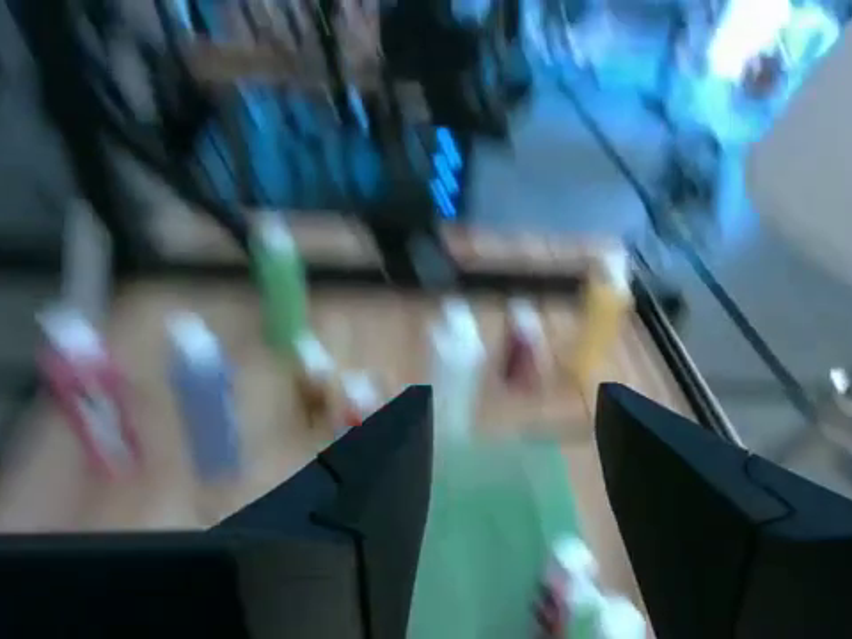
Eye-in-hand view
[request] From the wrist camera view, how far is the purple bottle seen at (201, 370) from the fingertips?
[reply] Roughly 429 millimeters.
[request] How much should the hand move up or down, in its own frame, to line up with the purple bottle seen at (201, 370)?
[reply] Down: 151 millimeters.
